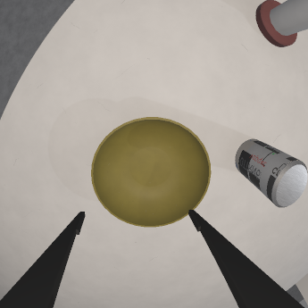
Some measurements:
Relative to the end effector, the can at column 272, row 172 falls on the right.
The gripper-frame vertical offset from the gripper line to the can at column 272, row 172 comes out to 1.8 cm up.
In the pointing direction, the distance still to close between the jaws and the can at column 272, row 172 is 3.4 cm.
